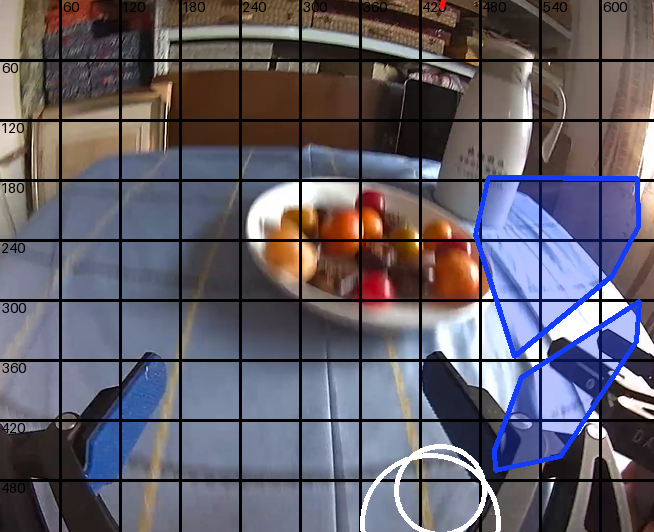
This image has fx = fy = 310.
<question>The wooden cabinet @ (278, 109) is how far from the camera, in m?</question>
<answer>1.04 m</answer>
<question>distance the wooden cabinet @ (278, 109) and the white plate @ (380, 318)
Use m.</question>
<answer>1.05 m</answer>
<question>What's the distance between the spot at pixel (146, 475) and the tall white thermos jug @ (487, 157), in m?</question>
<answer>0.52 m</answer>
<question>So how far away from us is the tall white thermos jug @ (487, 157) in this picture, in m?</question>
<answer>0.41 m</answer>
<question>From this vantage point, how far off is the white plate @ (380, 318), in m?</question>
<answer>0.21 m</answer>
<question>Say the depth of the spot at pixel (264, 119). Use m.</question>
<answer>1.05 m</answer>
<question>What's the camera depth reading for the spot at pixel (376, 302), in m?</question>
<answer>0.24 m</answer>
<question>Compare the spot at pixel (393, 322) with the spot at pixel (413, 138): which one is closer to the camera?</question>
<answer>the spot at pixel (393, 322)</answer>
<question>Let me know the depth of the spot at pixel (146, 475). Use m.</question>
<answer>0.13 m</answer>
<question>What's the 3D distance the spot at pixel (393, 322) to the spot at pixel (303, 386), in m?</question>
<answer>0.08 m</answer>
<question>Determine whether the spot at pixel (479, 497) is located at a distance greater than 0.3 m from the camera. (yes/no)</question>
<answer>no</answer>
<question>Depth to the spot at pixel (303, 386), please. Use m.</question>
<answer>0.20 m</answer>
